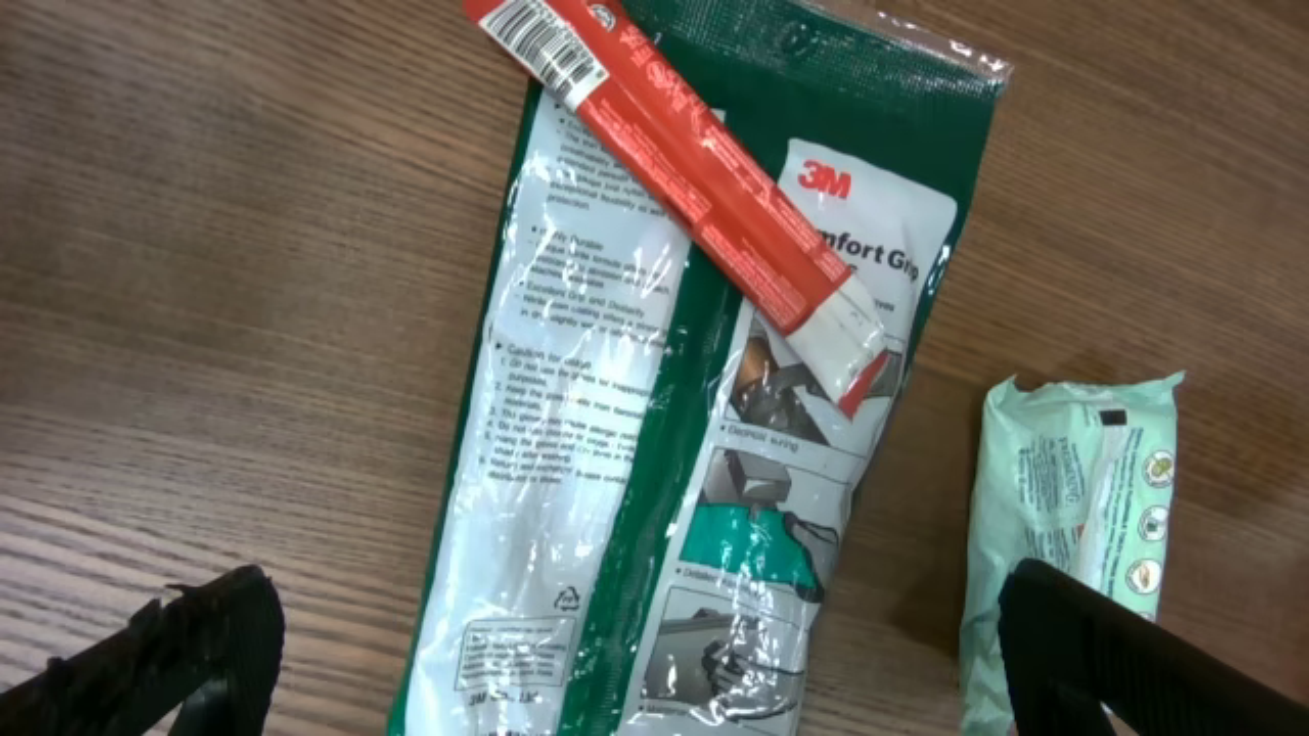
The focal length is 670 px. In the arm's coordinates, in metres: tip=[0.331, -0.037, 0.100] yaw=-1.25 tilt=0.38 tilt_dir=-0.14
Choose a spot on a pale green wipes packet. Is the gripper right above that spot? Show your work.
Pale green wipes packet: pixel (1078, 440)
Spot straight below the gripper: (593, 443)
Gap right in the picture: about 0.150 m
Gap up in the picture: about -0.001 m
Picture right, in the arm's axes = (cos(yaw), sin(yaw)) = (cos(-1.25), sin(-1.25)) = (0.315, -0.949)
Picture up, in the arm's axes = (-sin(yaw), cos(yaw)) = (0.949, 0.315)
Move = gap right * picture right + gap up * picture up = 0.150 * (0.315, -0.949) + (-0.001) * (0.949, 0.315) = (0.046, -0.143) m
Target = tip + move = (0.331, -0.037) + (0.046, -0.143) = (0.377, -0.180) m
Distance to move = sqrt(0.046^2 + (-0.143)^2) = 0.150 m
Lined up (within 0.02 m)? 0.150 >= 0.02, so no
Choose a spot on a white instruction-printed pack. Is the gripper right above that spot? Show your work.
White instruction-printed pack: pixel (661, 458)
Spot straight below the gripper: (593, 443)
Gap right in the picture: about 0.020 m
Gap up in the picture: about -0.006 m
Picture right, in the arm's axes = (cos(yaw), sin(yaw)) = (cos(-1.25), sin(-1.25)) = (0.315, -0.949)
Picture up, in the arm's axes = (-sin(yaw), cos(yaw)) = (0.949, 0.315)
Move = gap right * picture right + gap up * picture up = 0.020 * (0.315, -0.949) + (-0.006) * (0.949, 0.315) = (0.001, -0.021) m
Target = tip + move = (0.331, -0.037) + (0.001, -0.021) = (0.332, -0.058) m
Distance to move = sqrt(0.001^2 + (-0.021)^2) = 0.021 m
Lined up (within 0.02 m)? 0.021 >= 0.02, so no
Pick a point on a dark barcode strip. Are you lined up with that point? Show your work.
Dark barcode strip: pixel (553, 52)
Spot straight below the gripper: (593, 443)
Gap right in the picture: about -0.011 m
Gap up in the picture: about 0.105 m
Picture right, in the arm's axes = (cos(yaw), sin(yaw)) = (cos(-1.25), sin(-1.25)) = (0.315, -0.949)
Picture up, in the arm's axes = (-sin(yaw), cos(yaw)) = (0.949, 0.315)
Move = gap right * picture right + gap up * picture up = -0.011 * (0.315, -0.949) + 0.105 * (0.949, 0.315) = (0.096, 0.044) m
Target = tip + move = (0.331, -0.037) + (0.096, 0.044) = (0.427, 0.007) m
Distance to move = sqrt(0.096^2 + 0.044^2) = 0.106 m
Lined up (within 0.02 m)? 0.106 >= 0.02, so no
